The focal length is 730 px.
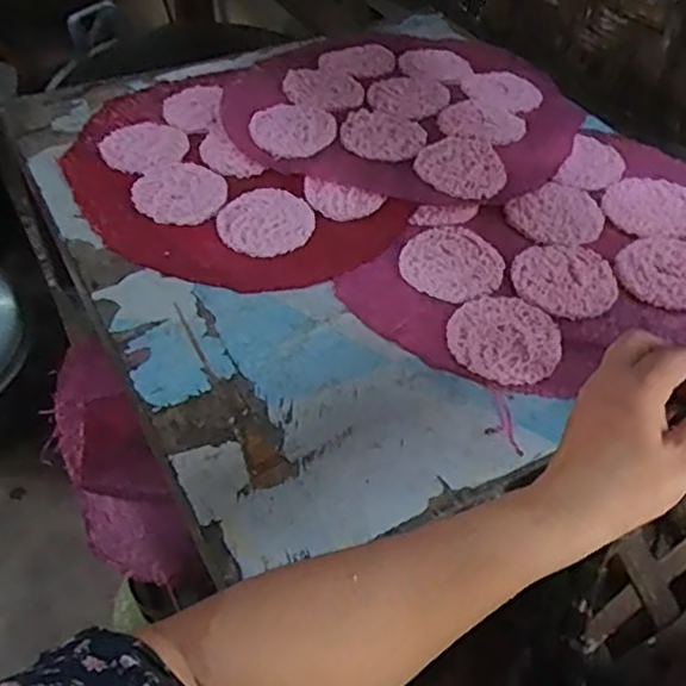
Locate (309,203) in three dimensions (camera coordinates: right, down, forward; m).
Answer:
(-0.029, -0.119, 0.617)

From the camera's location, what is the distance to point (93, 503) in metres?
0.69

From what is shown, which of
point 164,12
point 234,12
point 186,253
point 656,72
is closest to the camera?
point 186,253

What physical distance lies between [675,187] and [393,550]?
467 mm

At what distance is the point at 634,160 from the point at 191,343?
444 mm

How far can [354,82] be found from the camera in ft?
2.46

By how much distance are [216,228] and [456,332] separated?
219 mm

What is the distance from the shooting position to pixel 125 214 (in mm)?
606

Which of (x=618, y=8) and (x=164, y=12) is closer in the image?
(x=618, y=8)

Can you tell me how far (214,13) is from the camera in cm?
150.6

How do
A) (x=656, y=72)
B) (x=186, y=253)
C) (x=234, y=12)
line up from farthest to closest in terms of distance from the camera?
(x=234, y=12) → (x=656, y=72) → (x=186, y=253)

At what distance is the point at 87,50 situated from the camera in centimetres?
128.6

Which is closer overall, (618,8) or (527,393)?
(527,393)

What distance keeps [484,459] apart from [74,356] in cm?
52.9

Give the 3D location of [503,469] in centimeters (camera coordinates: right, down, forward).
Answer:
(9.9, 7.8, 44.7)

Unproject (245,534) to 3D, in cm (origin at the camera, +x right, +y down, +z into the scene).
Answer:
(-5.6, 11.0, 41.7)

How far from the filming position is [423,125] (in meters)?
0.68

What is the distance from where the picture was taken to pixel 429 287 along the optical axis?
0.55 m

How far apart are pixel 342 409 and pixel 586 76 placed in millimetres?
705

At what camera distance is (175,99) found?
2.372 feet

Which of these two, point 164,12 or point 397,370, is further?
point 164,12

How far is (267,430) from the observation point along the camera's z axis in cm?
46.7

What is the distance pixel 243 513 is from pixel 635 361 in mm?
233
